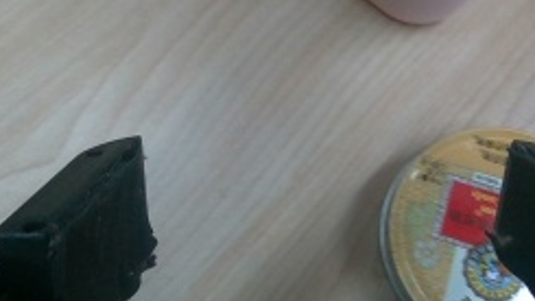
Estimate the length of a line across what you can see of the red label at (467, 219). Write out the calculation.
True size ≈ 1.8 cm
Opposite edges: (460, 241), (478, 188)
Apparent size = sqrt((478 - 460)^2 + (241 - 188)^2) = 56 px
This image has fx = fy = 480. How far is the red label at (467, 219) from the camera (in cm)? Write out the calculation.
Distance = focal length * true size / apparent size = 480 * 1.8 / 56 = 15.4 cm
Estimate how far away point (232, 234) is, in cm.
17.0
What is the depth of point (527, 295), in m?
0.139
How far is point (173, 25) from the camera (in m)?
0.195
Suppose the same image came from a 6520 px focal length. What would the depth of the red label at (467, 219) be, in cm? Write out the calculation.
Distance = focal length * true size / apparent size = 6520 * 1.8 / 56 = 209.6 cm
